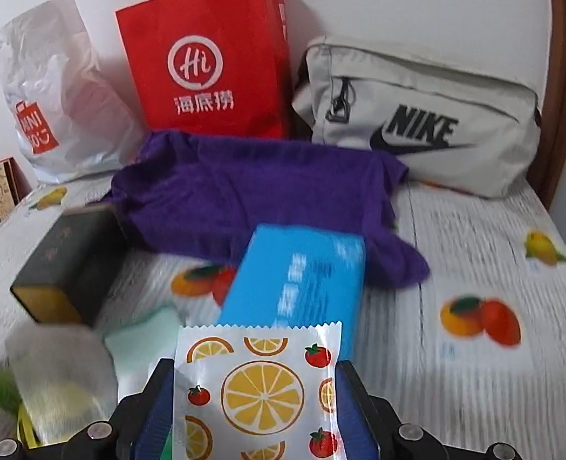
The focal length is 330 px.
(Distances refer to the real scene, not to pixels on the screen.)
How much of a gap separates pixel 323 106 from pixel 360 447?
439 mm

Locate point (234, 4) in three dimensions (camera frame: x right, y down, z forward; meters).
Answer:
(-0.056, -0.311, 0.374)

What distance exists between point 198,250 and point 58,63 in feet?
1.246

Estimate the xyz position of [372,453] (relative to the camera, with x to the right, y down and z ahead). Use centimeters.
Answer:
(2.2, 5.1, 6.3)

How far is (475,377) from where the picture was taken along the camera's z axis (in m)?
0.206

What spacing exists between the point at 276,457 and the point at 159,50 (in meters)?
0.512

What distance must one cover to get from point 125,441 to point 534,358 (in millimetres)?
302

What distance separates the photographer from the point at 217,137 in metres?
0.479

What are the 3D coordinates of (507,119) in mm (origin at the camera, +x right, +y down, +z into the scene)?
(301, -160, 354)

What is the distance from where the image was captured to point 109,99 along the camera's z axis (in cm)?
47.0

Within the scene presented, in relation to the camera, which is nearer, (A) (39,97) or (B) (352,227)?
(B) (352,227)

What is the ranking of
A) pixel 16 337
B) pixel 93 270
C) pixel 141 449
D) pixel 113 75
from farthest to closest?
pixel 113 75 > pixel 93 270 > pixel 16 337 > pixel 141 449

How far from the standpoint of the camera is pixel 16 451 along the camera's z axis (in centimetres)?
4.5

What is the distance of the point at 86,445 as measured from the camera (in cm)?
5.4

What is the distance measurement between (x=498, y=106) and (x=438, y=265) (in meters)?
0.251

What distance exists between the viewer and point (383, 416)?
0.246ft

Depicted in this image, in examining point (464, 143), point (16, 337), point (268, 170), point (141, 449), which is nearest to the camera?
point (141, 449)

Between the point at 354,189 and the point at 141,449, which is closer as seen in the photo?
the point at 141,449

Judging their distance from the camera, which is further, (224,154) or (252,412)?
(224,154)

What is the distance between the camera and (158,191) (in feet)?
1.421

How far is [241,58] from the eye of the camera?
420 millimetres

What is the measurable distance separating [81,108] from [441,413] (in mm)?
584

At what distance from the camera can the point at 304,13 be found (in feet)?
1.540
